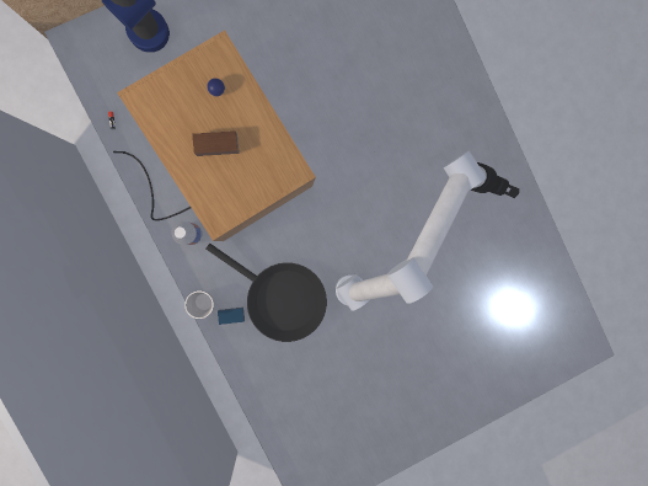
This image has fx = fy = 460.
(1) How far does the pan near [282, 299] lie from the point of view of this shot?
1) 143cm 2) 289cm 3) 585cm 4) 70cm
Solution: 1
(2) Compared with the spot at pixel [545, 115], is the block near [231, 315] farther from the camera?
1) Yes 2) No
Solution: 2
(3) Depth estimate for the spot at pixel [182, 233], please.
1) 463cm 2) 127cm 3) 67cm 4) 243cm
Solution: 2
